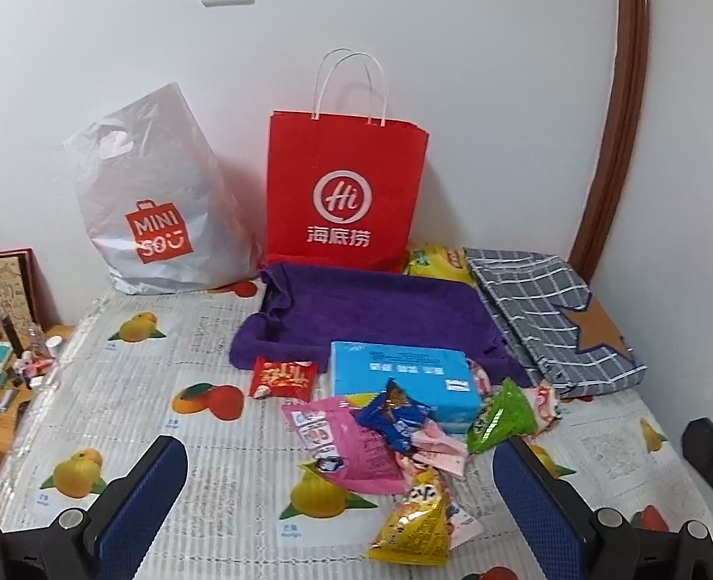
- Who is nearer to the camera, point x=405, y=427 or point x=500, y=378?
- point x=405, y=427
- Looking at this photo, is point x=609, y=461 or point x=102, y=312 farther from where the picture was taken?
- point x=102, y=312
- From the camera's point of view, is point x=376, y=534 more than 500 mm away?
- no
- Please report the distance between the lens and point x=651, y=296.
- 569 mm
